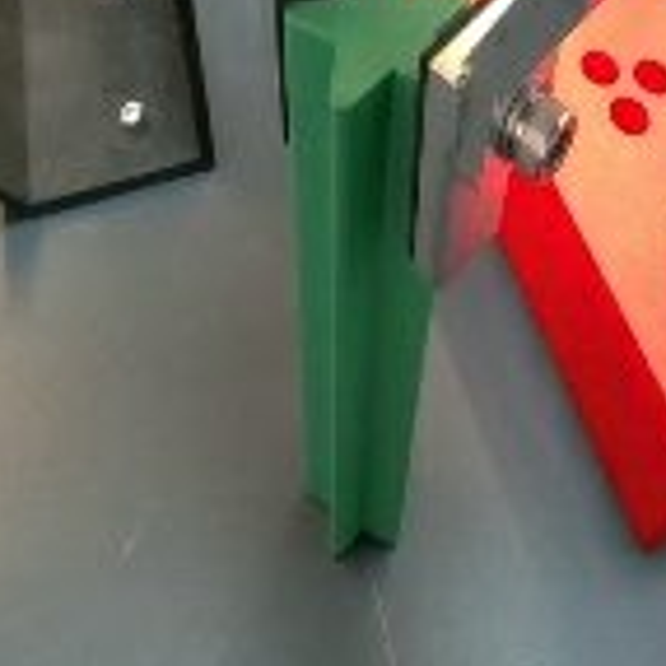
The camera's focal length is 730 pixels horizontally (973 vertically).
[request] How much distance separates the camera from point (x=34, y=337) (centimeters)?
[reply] It's about 27.8 cm away.
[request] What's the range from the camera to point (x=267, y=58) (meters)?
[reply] Around 0.341 m.
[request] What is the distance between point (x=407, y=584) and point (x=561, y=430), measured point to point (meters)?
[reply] I'd say 0.071 m.
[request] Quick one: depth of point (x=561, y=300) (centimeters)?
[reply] Roughly 25.8 cm.
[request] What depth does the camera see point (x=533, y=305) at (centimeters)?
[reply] Close to 28.0 cm.
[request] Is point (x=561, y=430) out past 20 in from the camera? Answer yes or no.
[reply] no
